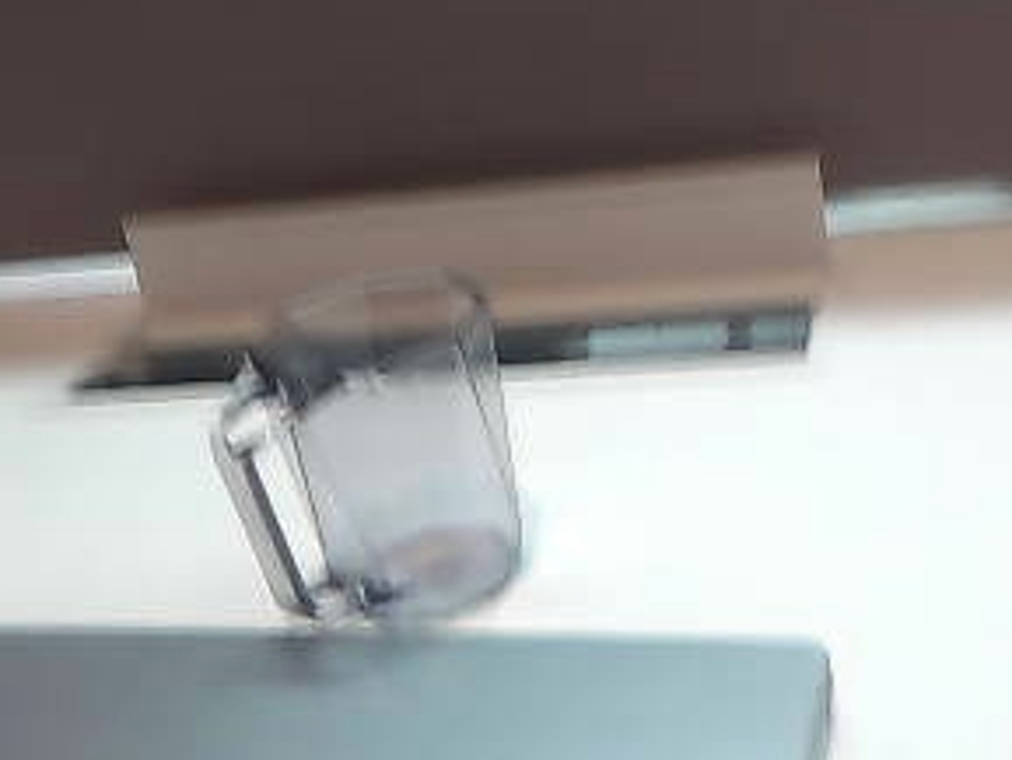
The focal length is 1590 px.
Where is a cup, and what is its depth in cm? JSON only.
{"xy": [372, 383], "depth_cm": 49.7}
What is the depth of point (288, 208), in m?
0.822
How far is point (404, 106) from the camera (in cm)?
79.8
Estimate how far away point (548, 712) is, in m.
0.458
